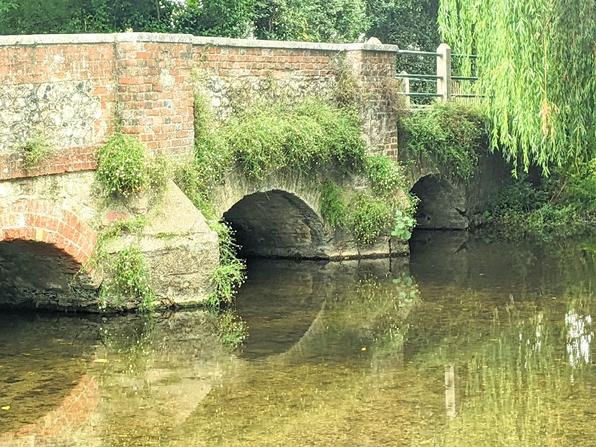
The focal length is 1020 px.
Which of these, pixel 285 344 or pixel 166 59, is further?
pixel 166 59

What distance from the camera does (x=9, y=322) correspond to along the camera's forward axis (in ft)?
35.6

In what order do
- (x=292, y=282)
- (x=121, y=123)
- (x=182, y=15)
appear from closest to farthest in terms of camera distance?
1. (x=121, y=123)
2. (x=292, y=282)
3. (x=182, y=15)

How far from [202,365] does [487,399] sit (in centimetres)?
260

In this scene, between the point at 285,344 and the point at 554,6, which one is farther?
the point at 554,6

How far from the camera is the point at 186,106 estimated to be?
11727mm

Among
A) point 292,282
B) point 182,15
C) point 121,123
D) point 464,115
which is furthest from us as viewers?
point 182,15

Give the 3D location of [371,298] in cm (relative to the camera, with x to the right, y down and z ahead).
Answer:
(87, 88, 1199)

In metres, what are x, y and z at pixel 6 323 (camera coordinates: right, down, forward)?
(-3.08, 1.06, 10.78)

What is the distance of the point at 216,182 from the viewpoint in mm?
12430

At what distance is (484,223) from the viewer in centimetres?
1889

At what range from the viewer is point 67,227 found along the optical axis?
416 inches

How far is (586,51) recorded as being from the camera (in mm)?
11789

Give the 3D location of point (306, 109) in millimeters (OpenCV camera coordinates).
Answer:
(118, -1551, 13930)

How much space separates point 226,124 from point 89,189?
2494 millimetres

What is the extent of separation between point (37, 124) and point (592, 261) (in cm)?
778

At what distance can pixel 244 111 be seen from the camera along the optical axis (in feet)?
42.7

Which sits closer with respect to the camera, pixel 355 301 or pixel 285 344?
pixel 285 344

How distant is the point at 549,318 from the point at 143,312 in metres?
4.29

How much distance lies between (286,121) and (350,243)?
2.38 m

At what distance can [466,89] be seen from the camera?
17594 mm

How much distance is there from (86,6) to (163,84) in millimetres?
9468

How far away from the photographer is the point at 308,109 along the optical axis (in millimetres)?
13961
